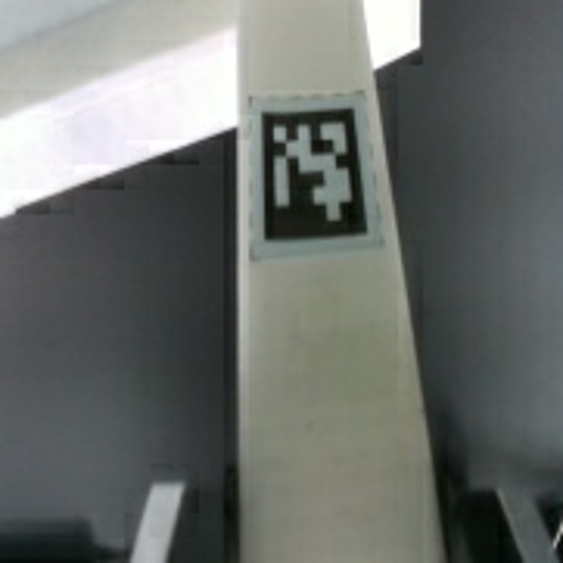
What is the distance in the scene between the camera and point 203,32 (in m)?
0.180

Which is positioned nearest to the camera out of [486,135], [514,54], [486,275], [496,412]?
[514,54]

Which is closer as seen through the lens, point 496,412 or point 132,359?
point 132,359

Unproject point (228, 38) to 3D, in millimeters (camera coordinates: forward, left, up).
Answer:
(179, 19, 50)

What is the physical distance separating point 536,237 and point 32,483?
379 mm

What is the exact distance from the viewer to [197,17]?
0.603 ft

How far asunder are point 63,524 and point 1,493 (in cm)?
5.4

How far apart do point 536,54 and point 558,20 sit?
12mm

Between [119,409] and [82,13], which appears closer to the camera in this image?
[82,13]

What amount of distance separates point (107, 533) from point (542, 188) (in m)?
0.384

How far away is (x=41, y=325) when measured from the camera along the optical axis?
30.3 cm

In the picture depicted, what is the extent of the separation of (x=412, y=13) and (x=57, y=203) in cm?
18.3

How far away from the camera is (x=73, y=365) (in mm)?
325

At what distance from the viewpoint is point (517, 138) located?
254 millimetres

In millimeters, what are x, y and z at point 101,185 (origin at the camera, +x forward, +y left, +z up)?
(252, 91, 27)

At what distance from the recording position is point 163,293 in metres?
0.296

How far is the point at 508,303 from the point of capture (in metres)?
0.324

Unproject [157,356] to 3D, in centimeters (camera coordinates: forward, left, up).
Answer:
(32.6, 8.1, -2.7)

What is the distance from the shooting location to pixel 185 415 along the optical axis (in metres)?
0.365

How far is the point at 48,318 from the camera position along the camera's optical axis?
0.986ft

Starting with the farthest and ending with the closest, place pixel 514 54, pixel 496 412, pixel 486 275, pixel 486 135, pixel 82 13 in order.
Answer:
1. pixel 496 412
2. pixel 486 275
3. pixel 486 135
4. pixel 514 54
5. pixel 82 13

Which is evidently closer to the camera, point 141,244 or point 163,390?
point 141,244

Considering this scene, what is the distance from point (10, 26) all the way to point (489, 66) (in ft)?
0.692
